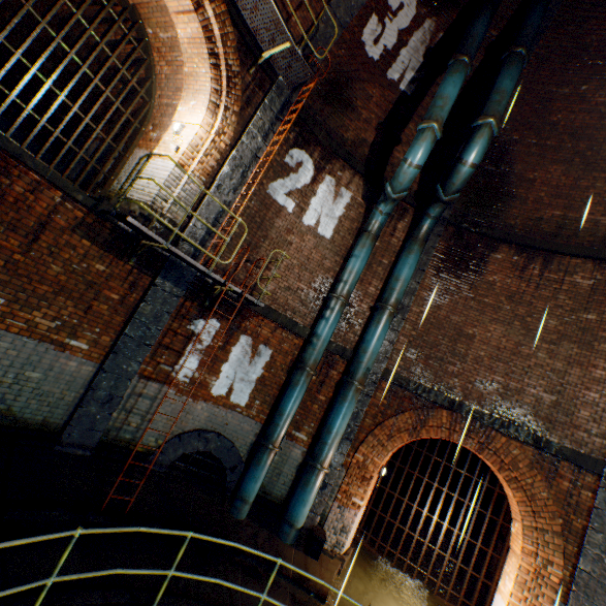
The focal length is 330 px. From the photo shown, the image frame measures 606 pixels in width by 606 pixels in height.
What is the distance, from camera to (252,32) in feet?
23.7

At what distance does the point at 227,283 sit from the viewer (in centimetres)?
669

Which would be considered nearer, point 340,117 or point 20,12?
point 20,12

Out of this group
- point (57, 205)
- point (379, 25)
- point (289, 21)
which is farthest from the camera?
point (379, 25)

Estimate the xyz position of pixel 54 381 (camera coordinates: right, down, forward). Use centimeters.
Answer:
(-462, 146, 608)

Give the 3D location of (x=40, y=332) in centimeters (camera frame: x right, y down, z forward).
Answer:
(-461, 53, 575)

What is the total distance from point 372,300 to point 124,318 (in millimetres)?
6206

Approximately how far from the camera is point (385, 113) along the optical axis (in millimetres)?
9806

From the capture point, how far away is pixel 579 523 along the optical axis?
666 centimetres

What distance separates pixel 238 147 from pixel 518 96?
8.38 m

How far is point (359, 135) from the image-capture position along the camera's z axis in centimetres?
965

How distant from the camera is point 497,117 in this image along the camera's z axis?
7.52m

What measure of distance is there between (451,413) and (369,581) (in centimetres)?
478

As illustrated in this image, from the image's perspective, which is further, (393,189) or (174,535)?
(393,189)

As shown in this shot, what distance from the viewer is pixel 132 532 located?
5774 mm

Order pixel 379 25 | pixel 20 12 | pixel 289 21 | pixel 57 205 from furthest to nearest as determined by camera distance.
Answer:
pixel 379 25 → pixel 289 21 → pixel 20 12 → pixel 57 205

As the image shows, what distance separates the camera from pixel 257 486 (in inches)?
301

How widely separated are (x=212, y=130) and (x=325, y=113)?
3517 mm

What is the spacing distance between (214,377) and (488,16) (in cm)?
1115

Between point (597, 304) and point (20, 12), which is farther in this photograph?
point (597, 304)

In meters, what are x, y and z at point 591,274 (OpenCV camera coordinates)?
(7.29, -0.73, 8.44)

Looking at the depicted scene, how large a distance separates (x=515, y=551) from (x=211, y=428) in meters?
7.32

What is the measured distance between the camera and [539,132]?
9651mm
